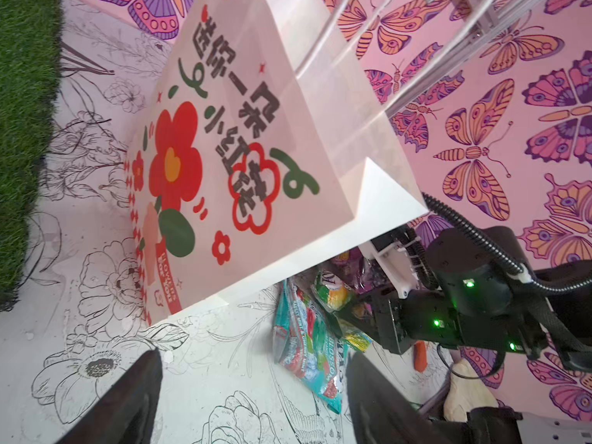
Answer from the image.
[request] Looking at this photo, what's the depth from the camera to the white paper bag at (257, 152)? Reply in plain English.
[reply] From where the picture was taken, the white paper bag at (257, 152) is about 6 inches away.
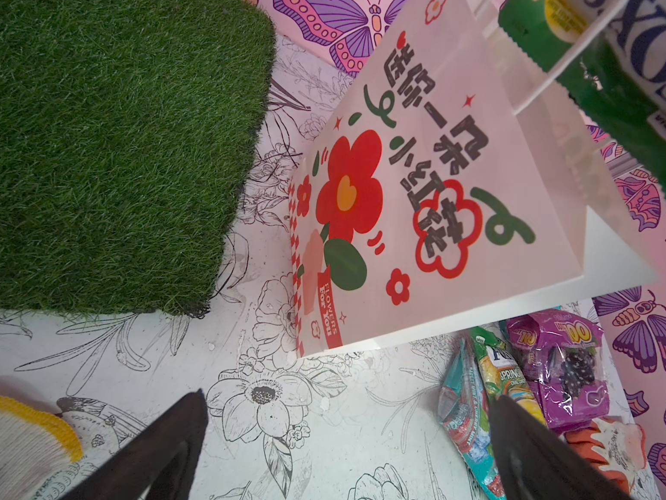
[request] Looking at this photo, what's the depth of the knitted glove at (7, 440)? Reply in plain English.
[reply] From where the picture was taken, the knitted glove at (7, 440) is about 8 inches away.
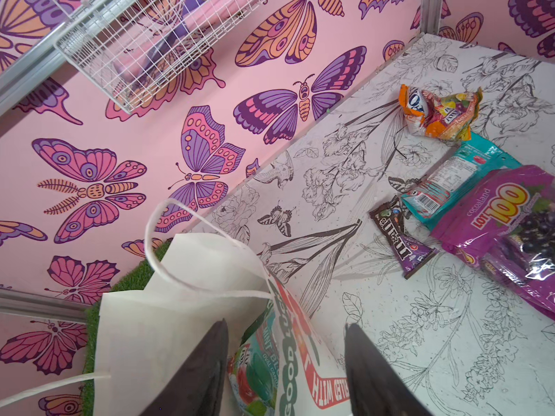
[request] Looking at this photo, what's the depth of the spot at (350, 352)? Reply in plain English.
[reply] From where the picture was taken, the spot at (350, 352) is about 3 inches away.
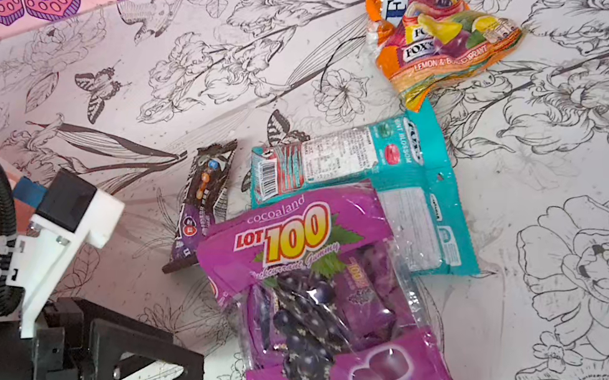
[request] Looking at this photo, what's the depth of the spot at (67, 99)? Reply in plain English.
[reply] From where the picture was taken, the spot at (67, 99) is about 20 inches away.
